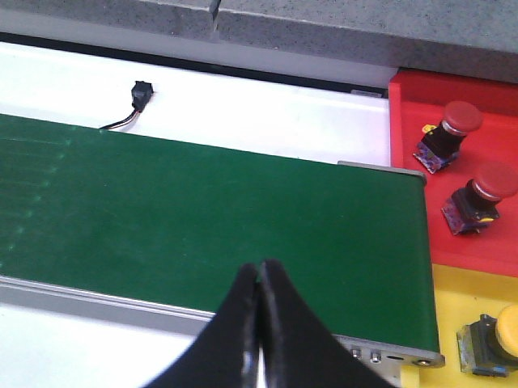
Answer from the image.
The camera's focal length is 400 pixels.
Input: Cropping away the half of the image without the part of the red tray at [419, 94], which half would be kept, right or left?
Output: right
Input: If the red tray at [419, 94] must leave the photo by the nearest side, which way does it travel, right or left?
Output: right
